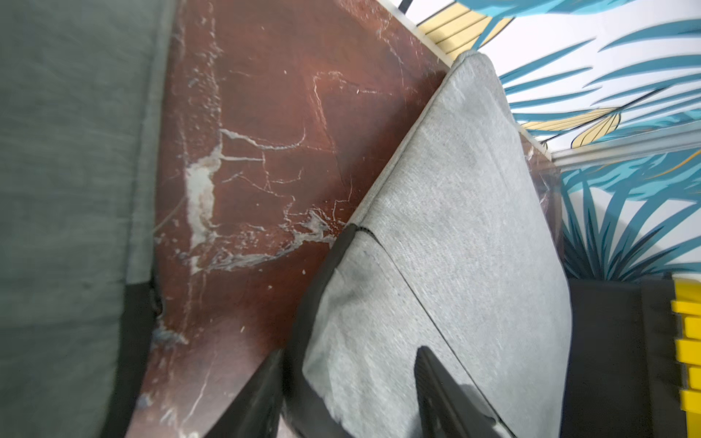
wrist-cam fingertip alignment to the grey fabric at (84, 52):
left by 3 in; up by 4 in
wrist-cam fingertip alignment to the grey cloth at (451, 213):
right by 3 in; up by 1 in
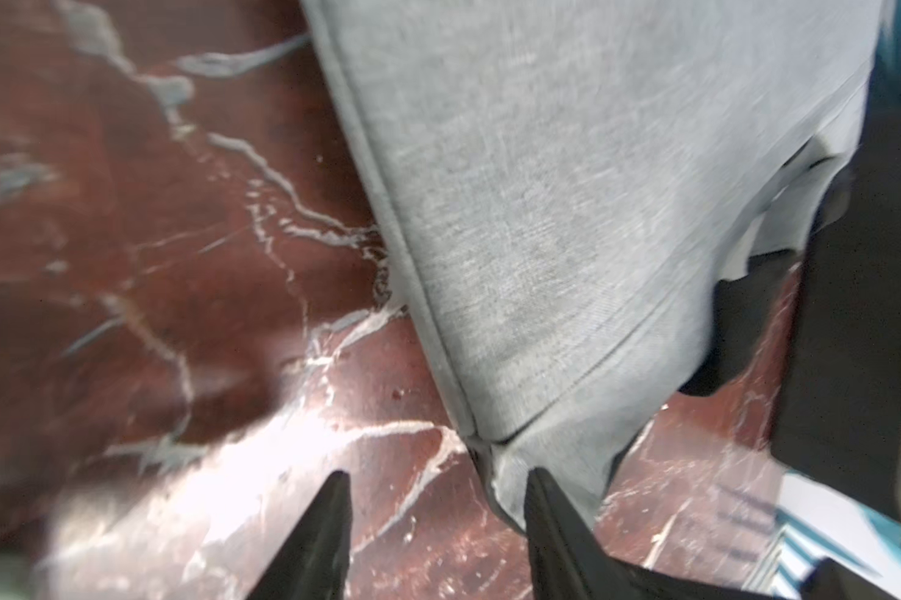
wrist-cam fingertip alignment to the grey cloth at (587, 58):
right by 1 in; up by 3 in
